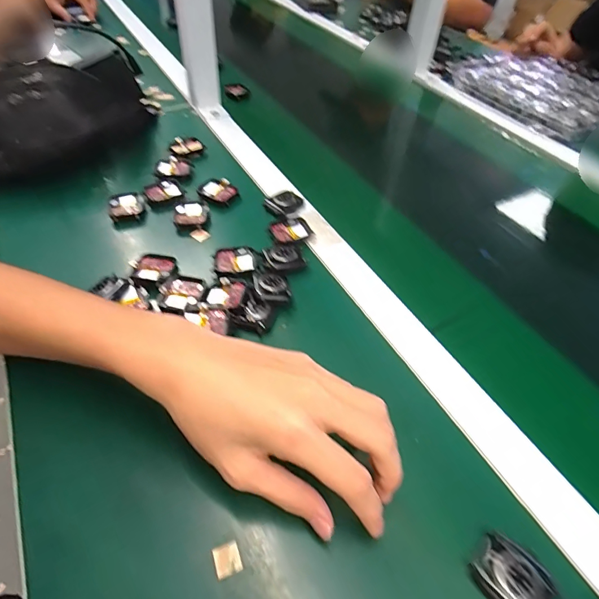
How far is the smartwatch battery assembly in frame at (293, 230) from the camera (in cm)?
45.3
